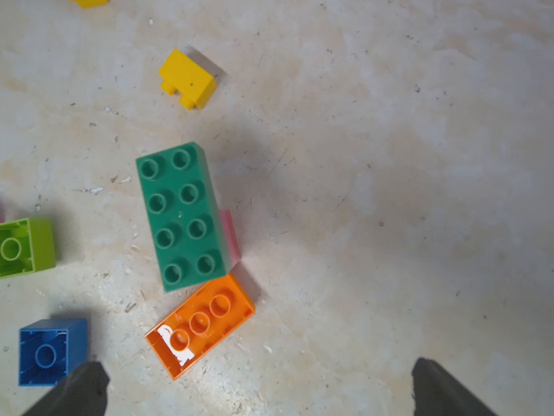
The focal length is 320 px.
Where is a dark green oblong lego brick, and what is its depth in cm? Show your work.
Location: (178, 196)
Edge pixels: (149, 224), (217, 207)
Apparent size = sqrt((217 - 149)^2 + (224 - 207)^2) = 70 px
True size: about 3.4 cm
Depth = focal length * true size / apparent size = 320 * 3.4 / 70 = 15.5 cm
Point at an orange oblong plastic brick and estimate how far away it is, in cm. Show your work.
Location: (216, 309)
Edge pixels: (159, 358), (242, 288)
Apparent size = sqrt((242 - 159)^2 + (358 - 288)^2) = 109 px
True size: about 6.5 cm
Depth = focal length * true size / apparent size = 320 * 6.5 / 109 = 19.1 cm
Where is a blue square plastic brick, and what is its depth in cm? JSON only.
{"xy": [54, 339], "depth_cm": 20.2}
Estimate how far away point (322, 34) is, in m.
0.214
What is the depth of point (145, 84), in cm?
22.0
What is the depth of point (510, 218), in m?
0.199
